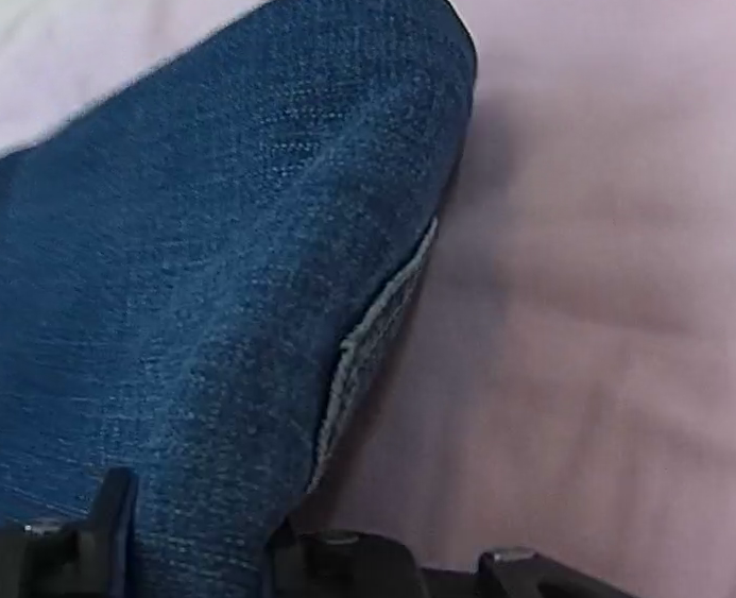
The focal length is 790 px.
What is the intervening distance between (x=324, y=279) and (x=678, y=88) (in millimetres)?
100

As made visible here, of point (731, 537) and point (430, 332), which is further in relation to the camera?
point (430, 332)

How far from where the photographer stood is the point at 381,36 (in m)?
0.162

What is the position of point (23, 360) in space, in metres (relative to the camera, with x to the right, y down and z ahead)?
(-0.093, 0.017, 0.202)

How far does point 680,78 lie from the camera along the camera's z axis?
0.561 feet

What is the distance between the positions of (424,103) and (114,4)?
0.216 m

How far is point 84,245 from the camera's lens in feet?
0.670

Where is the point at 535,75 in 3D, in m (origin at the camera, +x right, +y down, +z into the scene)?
(0.044, -0.056, 0.195)

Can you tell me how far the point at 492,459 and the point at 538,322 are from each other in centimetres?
3.1

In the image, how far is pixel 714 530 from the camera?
13.7 cm

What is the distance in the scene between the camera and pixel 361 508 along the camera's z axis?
18.0 centimetres

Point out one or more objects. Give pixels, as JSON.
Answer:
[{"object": "denim", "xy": [377, 338]}]

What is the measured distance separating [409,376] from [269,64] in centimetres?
8.0

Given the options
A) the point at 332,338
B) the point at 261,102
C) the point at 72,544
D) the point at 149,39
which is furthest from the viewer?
the point at 149,39

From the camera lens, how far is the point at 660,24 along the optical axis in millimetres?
178

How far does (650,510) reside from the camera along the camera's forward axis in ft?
0.474

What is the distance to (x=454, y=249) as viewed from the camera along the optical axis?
0.191 m

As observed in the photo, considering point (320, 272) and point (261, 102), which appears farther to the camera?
point (261, 102)
